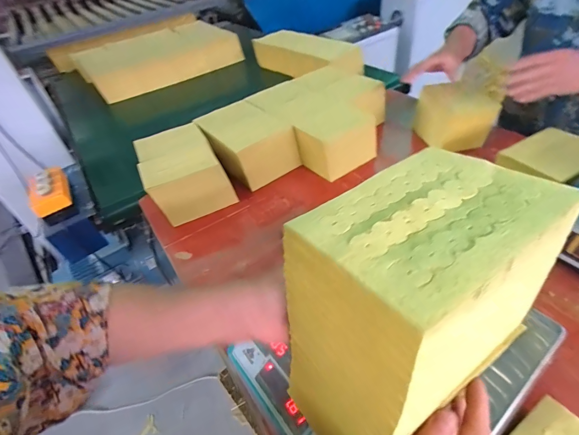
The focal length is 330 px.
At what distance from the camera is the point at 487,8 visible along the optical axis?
906 millimetres

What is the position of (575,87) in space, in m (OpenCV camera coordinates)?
(0.573, -0.260, 0.663)

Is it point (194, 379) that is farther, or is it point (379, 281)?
point (194, 379)

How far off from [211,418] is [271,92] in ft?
3.91

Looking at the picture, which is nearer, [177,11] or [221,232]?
[221,232]

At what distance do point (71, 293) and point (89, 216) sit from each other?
1.796 ft

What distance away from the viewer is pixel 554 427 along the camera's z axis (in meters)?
0.35

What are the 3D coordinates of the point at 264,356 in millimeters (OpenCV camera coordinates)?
(-33, 190, 451)

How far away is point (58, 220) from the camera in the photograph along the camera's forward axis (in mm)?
755

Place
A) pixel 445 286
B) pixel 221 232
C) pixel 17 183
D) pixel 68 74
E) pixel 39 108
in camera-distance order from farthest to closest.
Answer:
pixel 68 74
pixel 17 183
pixel 39 108
pixel 221 232
pixel 445 286

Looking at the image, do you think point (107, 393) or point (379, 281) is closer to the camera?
point (379, 281)

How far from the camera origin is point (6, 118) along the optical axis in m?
1.09

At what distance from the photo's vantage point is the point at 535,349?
0.37 m

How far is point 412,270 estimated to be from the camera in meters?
0.18

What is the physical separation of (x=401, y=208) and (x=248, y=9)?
230.0 centimetres

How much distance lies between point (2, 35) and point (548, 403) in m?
1.64

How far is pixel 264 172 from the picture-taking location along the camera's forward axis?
83.4 cm

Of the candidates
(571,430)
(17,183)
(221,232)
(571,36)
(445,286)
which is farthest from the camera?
(17,183)

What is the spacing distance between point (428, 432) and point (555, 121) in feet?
3.15

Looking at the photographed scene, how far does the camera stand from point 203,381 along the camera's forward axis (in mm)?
1318

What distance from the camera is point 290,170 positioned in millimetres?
865

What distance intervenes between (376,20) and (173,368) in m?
2.44

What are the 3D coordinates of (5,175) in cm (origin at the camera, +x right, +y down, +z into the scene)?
(-105.6, -15.6, 123.1)
